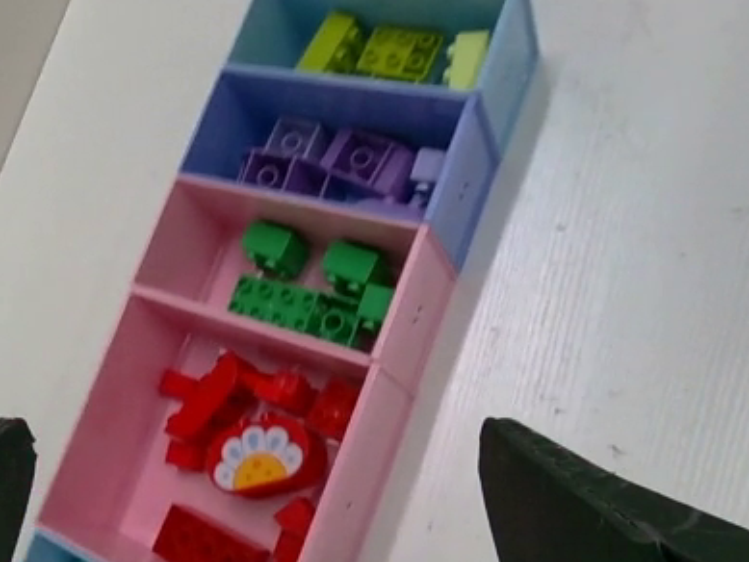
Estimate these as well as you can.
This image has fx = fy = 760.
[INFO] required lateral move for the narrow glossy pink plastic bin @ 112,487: Left.
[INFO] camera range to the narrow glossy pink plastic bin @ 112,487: 18.7 inches.
